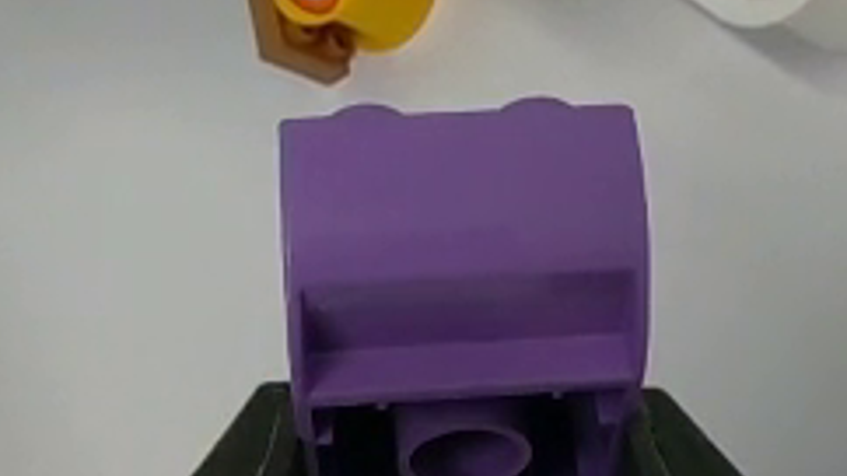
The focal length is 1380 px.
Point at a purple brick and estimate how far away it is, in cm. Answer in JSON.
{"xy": [463, 253], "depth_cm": 11.6}
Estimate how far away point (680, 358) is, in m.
0.345
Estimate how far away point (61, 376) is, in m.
0.472
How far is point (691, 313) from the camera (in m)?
0.345
